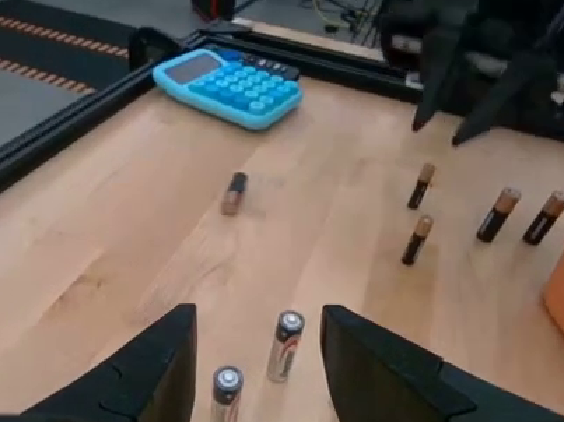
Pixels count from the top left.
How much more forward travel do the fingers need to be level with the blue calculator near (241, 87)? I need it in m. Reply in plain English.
The approach-axis offset between the TCP and the blue calculator near (241, 87) is 0.446m.
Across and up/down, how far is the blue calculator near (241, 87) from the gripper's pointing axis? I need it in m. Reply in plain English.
The in-plane displacement from the gripper axis to the blue calculator near (241, 87) amounts to 0.007m to the right and 0.050m up.
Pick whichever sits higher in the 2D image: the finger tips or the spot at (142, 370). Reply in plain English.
The finger tips are higher in the 2D image.
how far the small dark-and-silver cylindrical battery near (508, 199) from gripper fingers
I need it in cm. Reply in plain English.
Straight-line range from the fingertips to the small dark-and-silver cylindrical battery near (508, 199): 33.9cm.
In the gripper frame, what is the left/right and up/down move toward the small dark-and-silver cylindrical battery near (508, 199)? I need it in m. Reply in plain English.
To center the small dark-and-silver cylindrical battery near (508, 199) on the tool axis, the gripper moves 0.218m to the right and 0.032m down.
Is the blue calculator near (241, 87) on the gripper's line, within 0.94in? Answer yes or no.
No.
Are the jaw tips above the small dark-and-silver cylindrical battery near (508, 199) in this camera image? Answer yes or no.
No.
